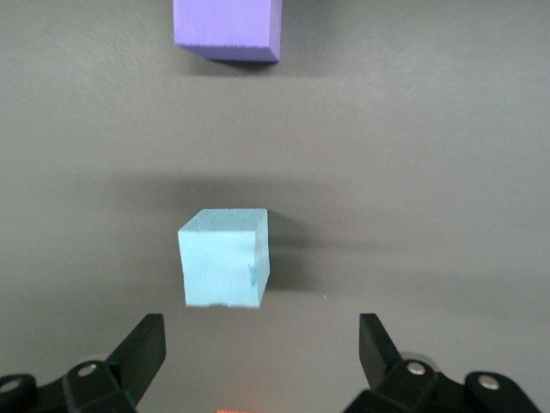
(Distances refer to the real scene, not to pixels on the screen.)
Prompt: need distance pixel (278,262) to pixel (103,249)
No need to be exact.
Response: 17 cm

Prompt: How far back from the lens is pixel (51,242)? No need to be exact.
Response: 33 cm

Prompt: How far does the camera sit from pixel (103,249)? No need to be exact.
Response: 32 cm

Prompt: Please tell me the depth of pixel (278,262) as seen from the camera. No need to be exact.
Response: 31 cm

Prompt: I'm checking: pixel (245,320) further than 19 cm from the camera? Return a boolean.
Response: true

